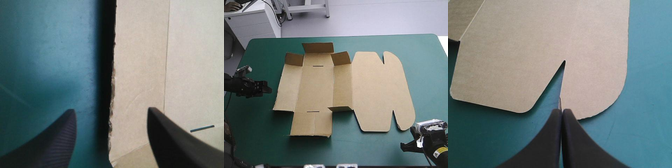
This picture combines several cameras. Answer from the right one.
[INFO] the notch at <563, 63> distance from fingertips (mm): 171
